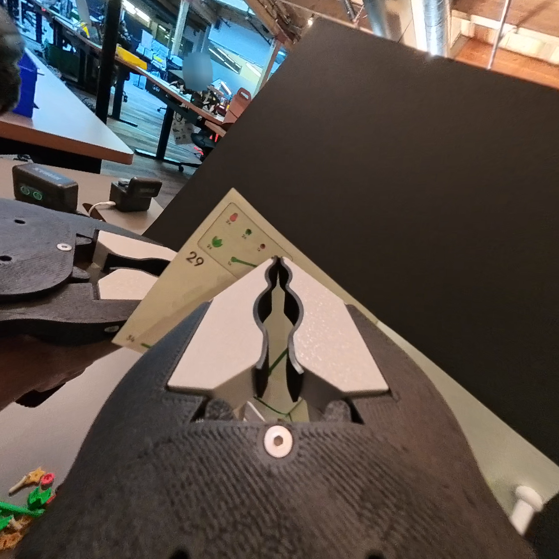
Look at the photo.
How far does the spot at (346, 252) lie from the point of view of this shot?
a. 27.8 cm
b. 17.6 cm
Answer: b
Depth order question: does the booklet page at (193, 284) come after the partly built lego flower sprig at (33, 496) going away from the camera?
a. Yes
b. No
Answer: b
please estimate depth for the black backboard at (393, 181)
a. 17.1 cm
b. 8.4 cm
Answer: a
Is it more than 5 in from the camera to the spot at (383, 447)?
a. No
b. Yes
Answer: a
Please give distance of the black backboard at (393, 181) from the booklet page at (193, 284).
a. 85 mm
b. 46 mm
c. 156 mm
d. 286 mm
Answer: c
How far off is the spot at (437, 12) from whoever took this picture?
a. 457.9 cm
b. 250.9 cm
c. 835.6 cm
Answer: b
